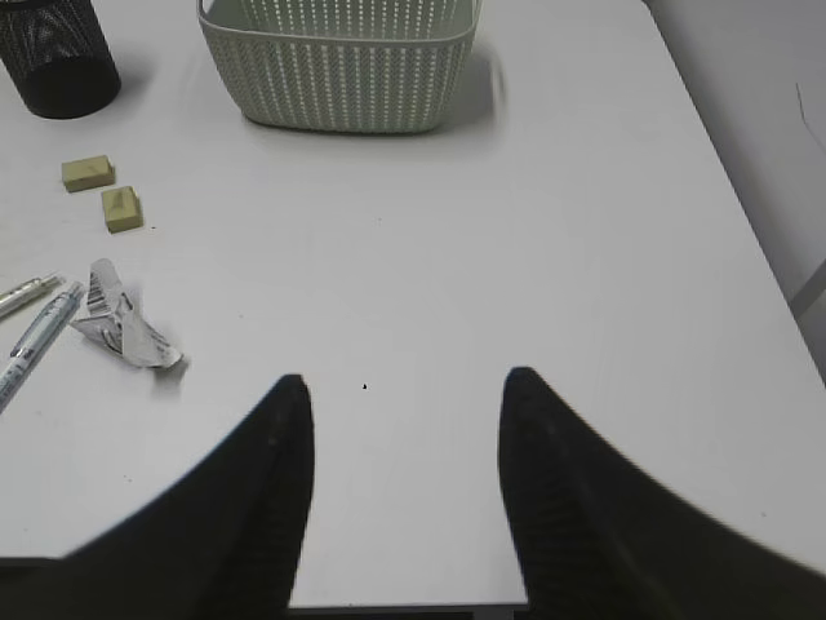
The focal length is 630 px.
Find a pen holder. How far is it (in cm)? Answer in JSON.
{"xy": [53, 58], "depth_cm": 47.7}
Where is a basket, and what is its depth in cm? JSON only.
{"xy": [342, 71], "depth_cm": 45.4}
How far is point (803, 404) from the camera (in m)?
0.373
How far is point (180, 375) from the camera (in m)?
0.374
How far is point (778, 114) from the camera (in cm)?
50.9
